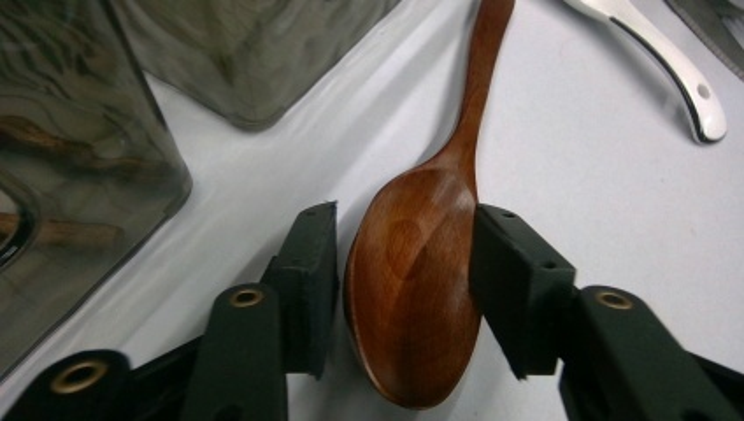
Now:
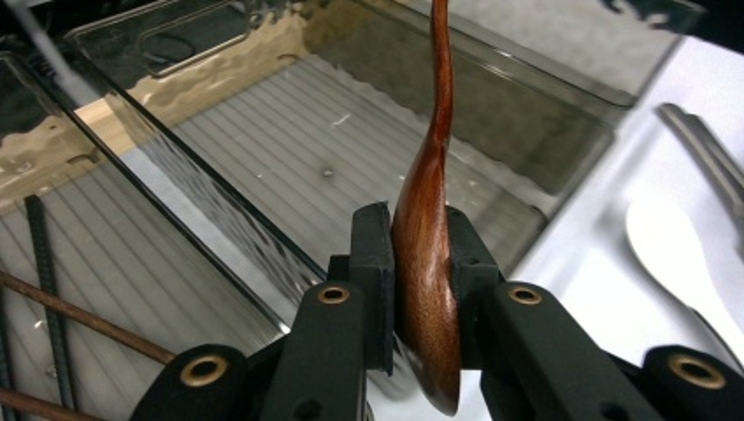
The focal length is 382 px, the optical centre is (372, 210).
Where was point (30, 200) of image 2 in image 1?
out of view
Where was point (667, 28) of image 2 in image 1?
out of view
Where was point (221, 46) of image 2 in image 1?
out of view
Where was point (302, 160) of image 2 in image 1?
out of view
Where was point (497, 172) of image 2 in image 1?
out of view
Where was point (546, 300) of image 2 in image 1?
on the gripper
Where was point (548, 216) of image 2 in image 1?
out of view
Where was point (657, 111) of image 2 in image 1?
out of view
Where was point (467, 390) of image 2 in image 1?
[351, 119]
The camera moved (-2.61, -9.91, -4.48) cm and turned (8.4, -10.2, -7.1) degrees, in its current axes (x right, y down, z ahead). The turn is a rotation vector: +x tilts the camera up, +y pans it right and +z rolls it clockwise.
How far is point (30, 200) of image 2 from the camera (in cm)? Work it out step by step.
Match in image 1: out of view, so can't triangulate
Depth ≈ 22.9 cm
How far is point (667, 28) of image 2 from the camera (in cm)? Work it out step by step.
Match in image 1: out of view, so can't triangulate
Depth ≈ 27.8 cm
